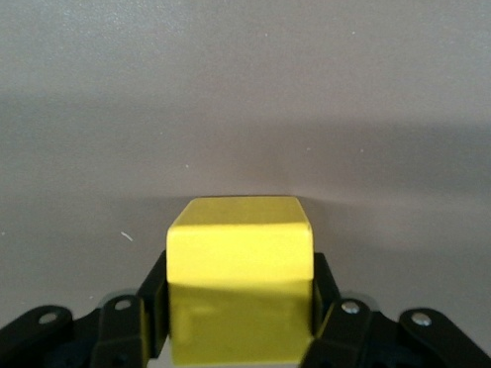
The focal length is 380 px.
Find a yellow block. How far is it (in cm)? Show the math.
Position in the image: (240, 251)
Endpoints: (167, 280), (311, 280)
Span in the image = 311 - 167 = 144 px
True span ≈ 4.8 cm
Depth = focal length × true span / span in the image = 380 × 4.8 / 144 = 12.7 cm
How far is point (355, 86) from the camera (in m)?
0.172
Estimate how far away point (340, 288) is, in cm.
18.7
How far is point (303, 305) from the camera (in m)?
0.129
